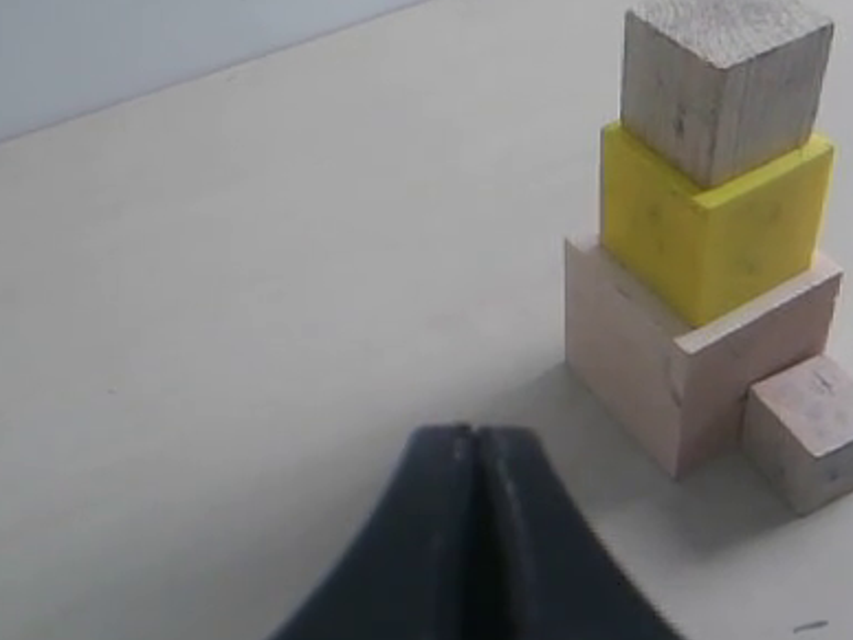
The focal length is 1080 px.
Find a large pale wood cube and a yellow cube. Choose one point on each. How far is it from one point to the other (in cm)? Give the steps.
Large pale wood cube: pixel (676, 383), depth ≈ 38.2 cm
Yellow cube: pixel (709, 247), depth ≈ 35.0 cm
Gap in the image plane ≈ 4.9 cm
Depth gap = 38.2 - 35.0 = 3.2 cm
Total distance = √(gap in the image plane² + depth gap²) = √(4.9² + 3.2²) = 5.9 cm
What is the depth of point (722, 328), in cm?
37.3
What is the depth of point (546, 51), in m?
0.642
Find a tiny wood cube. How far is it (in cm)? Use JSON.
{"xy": [816, 434], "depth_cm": 38.9}
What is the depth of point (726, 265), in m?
0.361
